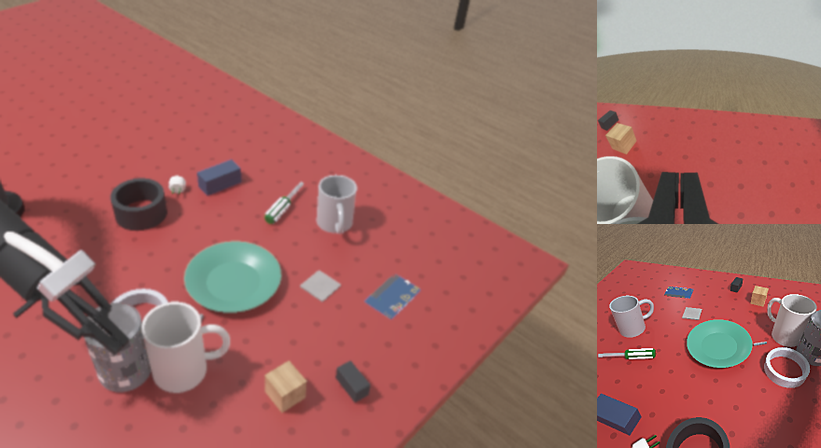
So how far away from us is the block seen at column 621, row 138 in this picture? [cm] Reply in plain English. About 22.8 cm from the camera.
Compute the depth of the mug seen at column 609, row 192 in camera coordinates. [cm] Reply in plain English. Around 14.4 cm.
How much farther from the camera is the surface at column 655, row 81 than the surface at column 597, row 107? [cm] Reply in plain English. By about 176.3 cm.
